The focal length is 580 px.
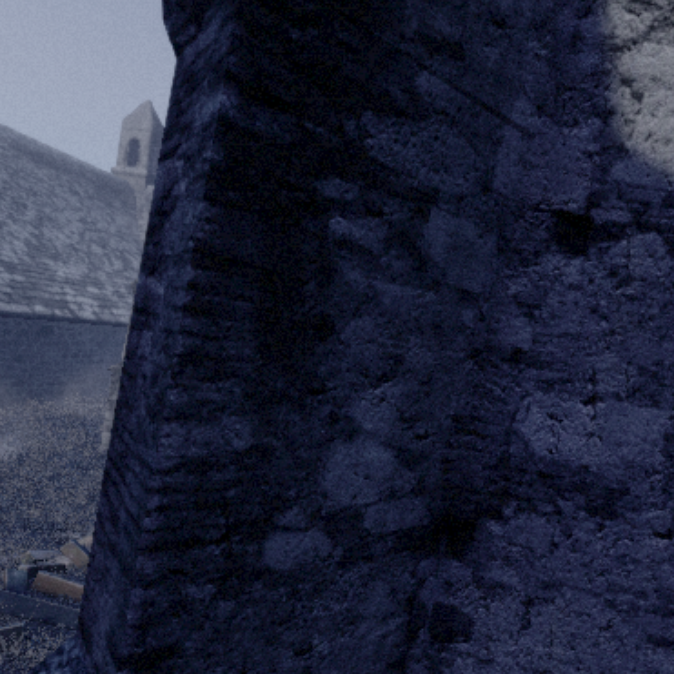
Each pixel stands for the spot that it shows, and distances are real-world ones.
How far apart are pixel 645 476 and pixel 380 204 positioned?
1.63 meters

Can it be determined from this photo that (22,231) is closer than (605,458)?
No

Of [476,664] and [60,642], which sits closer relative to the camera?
[476,664]

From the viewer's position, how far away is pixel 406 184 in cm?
229

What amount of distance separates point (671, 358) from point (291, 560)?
1.80 meters

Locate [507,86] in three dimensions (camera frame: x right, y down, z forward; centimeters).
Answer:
(73, -105, 249)

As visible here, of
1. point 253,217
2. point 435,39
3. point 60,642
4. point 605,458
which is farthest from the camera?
point 60,642

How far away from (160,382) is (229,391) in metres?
0.22

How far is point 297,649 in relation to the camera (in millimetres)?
2229

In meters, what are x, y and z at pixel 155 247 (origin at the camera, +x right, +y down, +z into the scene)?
(-0.66, -0.32, 2.25)

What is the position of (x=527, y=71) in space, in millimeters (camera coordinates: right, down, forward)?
(836, -1138, 2541)

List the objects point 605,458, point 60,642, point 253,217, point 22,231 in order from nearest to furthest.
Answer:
point 253,217 < point 605,458 < point 60,642 < point 22,231

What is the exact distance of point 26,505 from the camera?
9.55 meters

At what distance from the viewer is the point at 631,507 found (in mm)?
2407

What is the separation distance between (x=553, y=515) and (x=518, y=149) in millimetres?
1643

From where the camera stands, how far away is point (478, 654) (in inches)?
101

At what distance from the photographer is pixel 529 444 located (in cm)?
255

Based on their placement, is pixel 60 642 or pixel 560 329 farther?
pixel 60 642

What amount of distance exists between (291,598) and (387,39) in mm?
2101

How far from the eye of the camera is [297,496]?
2.17 meters

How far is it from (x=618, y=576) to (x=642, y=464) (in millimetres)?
515

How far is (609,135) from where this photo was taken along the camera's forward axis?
8.26 ft

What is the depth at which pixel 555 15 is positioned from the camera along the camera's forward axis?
2.59m
